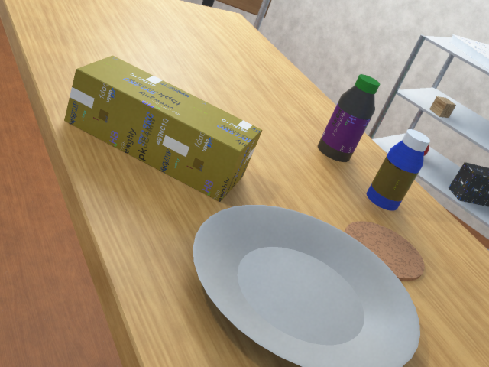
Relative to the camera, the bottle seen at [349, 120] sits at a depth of 799 millimetres.
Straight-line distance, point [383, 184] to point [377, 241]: 99 millimetres.
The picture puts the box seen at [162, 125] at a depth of 622 millimetres.
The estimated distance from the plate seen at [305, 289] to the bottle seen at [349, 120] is 315 millimetres.
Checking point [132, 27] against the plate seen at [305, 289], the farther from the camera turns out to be point [132, 27].
